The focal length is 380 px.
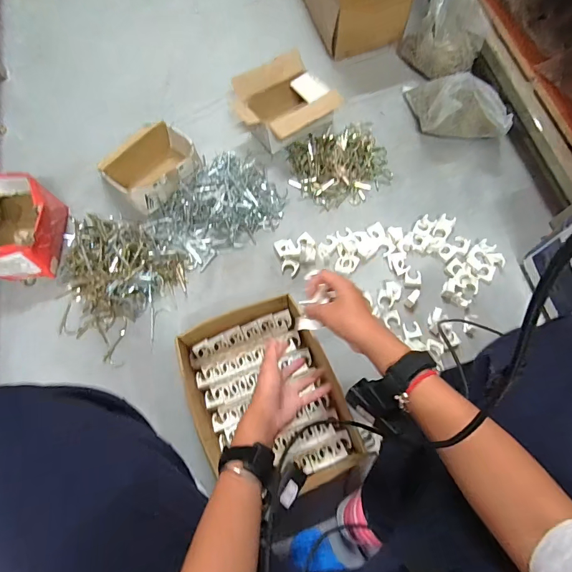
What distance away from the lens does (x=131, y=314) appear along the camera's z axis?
2.511 feet

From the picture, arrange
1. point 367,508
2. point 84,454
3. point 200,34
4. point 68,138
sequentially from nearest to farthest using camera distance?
point 84,454, point 367,508, point 68,138, point 200,34

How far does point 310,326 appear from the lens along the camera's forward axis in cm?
50.7

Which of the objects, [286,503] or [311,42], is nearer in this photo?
[286,503]

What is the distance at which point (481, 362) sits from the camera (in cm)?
43.4

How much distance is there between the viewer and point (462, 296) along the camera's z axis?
2.501 feet

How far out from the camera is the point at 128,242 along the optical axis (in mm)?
789

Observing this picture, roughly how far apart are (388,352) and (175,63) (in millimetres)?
999

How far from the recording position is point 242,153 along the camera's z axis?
87.5cm

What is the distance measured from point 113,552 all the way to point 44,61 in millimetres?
1181

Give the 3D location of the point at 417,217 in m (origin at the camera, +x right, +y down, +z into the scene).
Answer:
(0.290, -0.151, 0.827)

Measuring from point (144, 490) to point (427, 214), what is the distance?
723 mm

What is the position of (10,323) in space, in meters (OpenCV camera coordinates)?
(-0.558, 0.075, 0.763)

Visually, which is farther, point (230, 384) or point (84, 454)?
point (230, 384)

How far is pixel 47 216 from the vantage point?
2.425 feet

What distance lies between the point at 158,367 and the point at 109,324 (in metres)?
0.14

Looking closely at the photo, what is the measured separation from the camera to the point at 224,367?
706 mm

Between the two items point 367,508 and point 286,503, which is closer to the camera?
point 286,503

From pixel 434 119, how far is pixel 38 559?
3.145 feet

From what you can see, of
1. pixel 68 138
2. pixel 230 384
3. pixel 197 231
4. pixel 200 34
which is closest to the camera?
pixel 230 384

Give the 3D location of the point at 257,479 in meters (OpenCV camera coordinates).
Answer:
(-0.030, 0.207, 0.402)

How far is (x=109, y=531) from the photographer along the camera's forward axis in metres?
0.39
